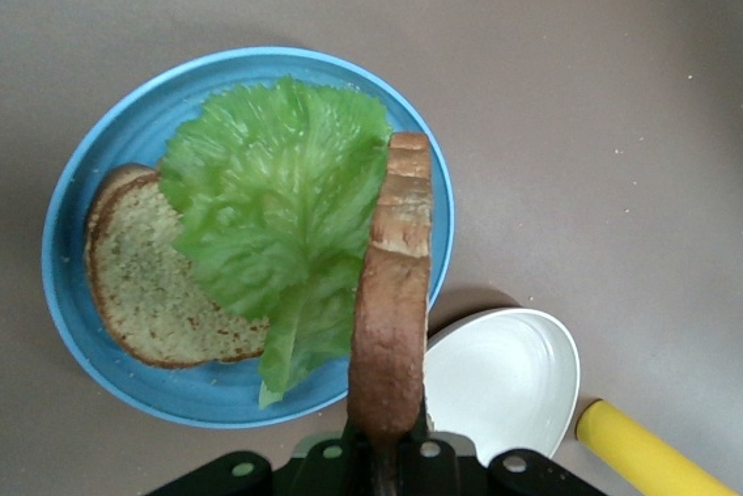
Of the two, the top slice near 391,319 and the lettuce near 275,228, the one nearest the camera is the top slice.
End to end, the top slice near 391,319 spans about 9 cm.
